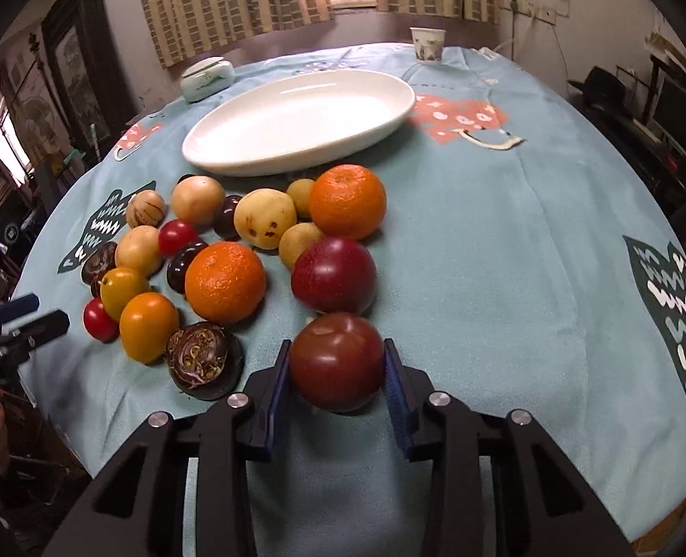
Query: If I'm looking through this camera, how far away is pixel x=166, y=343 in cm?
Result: 12.3cm.
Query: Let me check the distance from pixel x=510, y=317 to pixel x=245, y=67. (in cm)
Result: 88.1cm.
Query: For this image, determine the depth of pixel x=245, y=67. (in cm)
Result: 60.5cm.
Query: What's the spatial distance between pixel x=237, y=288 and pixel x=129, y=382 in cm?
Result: 10.0cm.
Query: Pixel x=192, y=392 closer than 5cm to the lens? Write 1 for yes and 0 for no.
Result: 0
